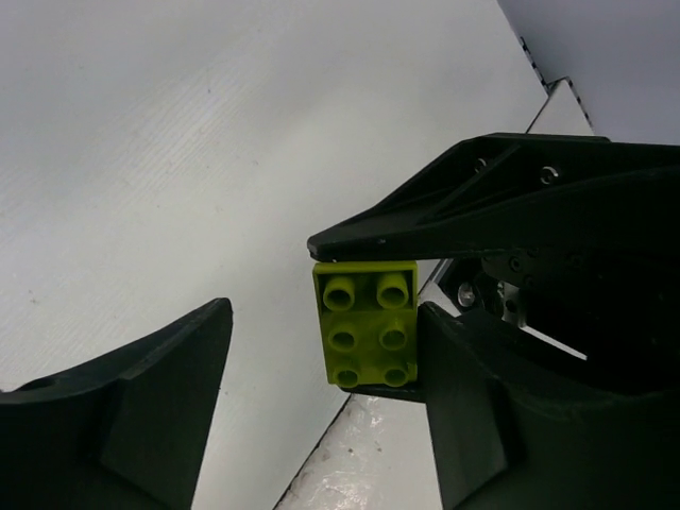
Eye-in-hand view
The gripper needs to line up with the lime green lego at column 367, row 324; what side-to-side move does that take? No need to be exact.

right by 16mm

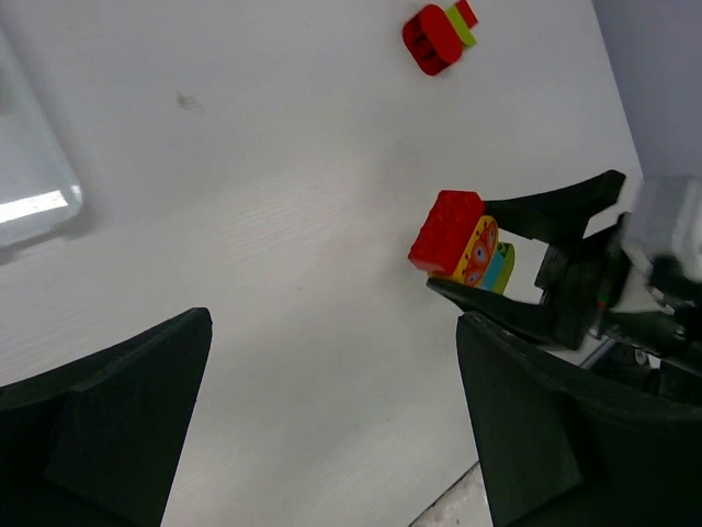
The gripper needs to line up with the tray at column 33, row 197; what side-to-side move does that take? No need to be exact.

left by 207mm

